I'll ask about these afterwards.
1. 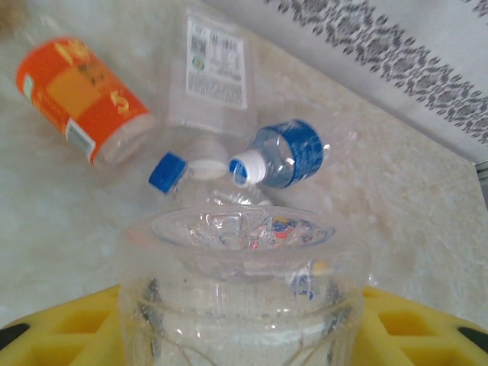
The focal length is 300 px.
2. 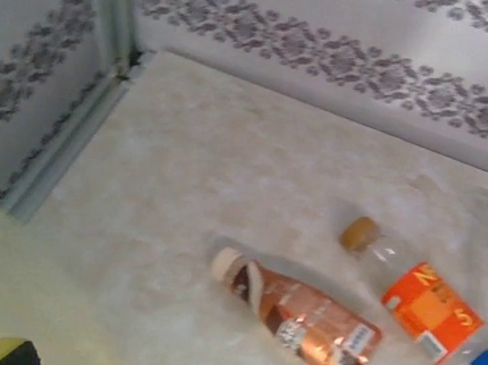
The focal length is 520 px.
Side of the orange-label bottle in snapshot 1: left.
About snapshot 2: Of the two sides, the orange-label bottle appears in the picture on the right.
